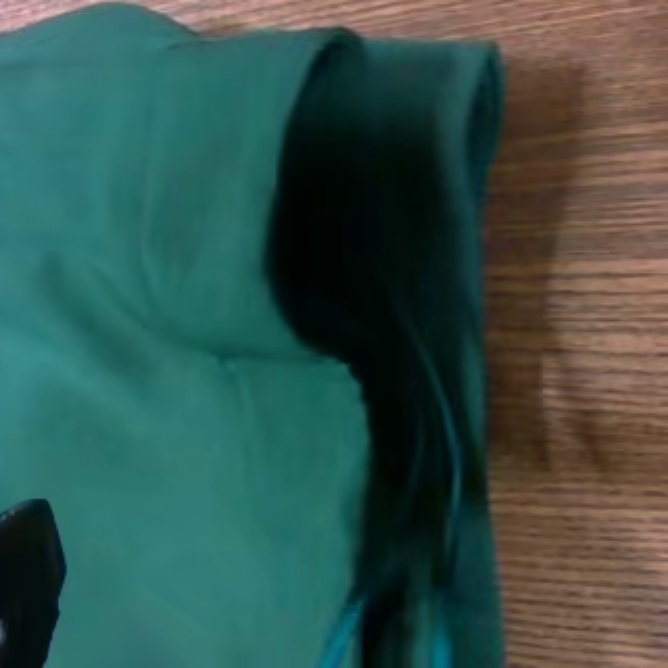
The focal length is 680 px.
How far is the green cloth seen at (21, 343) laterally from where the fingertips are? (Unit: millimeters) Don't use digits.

Left one hundred seven millimetres

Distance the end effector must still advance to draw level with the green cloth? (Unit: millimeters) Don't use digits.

Ninety-two millimetres

